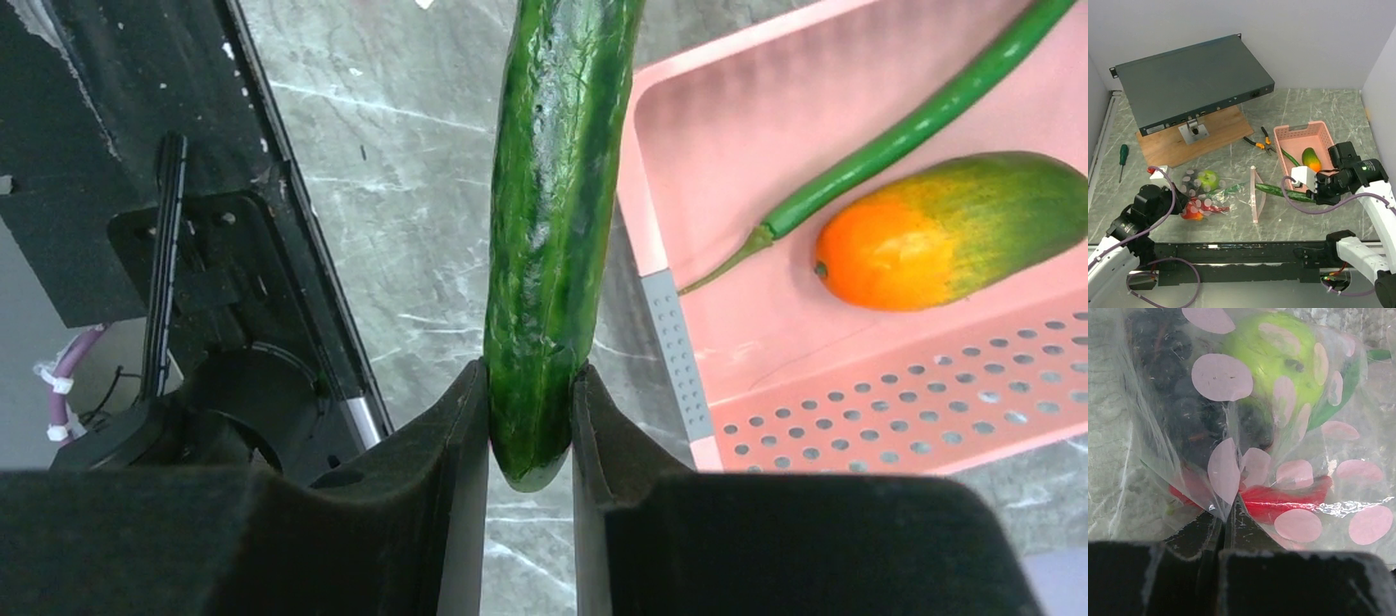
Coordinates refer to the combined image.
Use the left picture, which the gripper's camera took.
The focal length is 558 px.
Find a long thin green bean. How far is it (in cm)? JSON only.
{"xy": [898, 127], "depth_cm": 25.2}
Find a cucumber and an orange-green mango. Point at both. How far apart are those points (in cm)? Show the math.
Cucumber: at (558, 193), depth: about 11.6 cm
Orange-green mango: at (950, 232), depth: about 23.0 cm
Gap in the image plane: about 16.4 cm
Depth gap = 23.0 - 11.6 = 11.4 cm
Total distance = sqrt(gap in the image plane^2 + depth gap^2) = sqrt(16.4^2 + 11.4^2) = 20.0 cm
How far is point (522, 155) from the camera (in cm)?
11.6
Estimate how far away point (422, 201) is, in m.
0.26
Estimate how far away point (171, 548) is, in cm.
3.1
